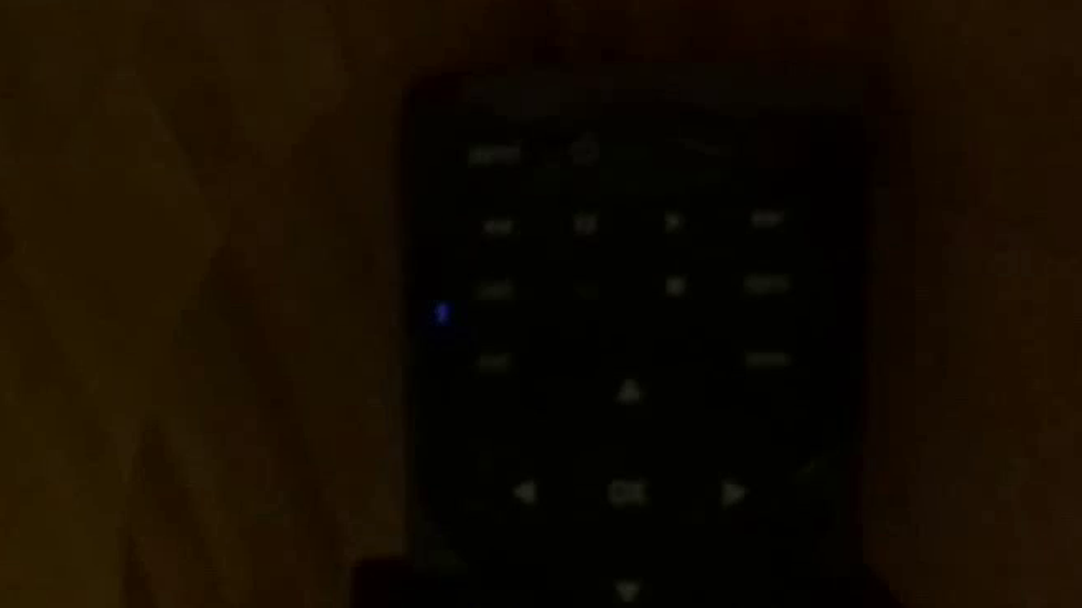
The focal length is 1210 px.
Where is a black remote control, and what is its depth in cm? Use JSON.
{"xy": [633, 201], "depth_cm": 14.2}
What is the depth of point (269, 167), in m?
0.155
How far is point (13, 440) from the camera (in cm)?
16.6
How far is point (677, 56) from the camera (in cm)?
14.9
